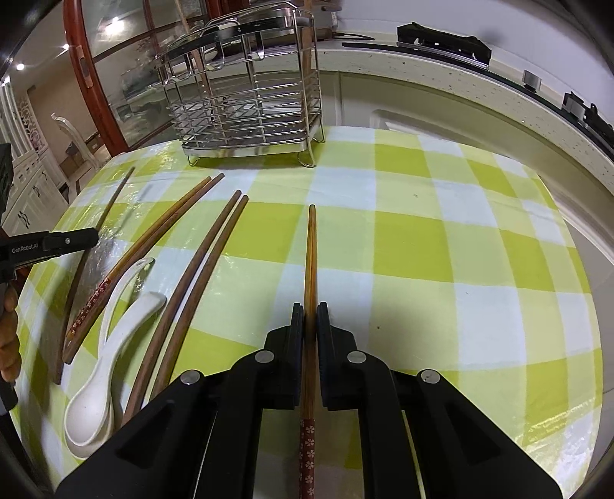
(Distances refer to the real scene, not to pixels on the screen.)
The distance of pixel (207,264) from pixel (419,234) is about 15.4 centimeters.
Pixel (217,352) is at a depth of 12.2 centimeters.
The distance from the camera to pixel (472,276) is 13.4 centimeters.
Measured from the camera, pixel (207,264) is 15.8 centimeters away.
Pixel (290,417) has a depth from the camera of 9.8 centimeters.
Looking at pixel (324,87) and pixel (291,301), the one further back is pixel (324,87).
The range from the camera to pixel (419,234) is 15.9 centimeters.
In the real scene, pixel (290,417) and pixel (217,352) are separated by 5.6 centimeters, point to point.
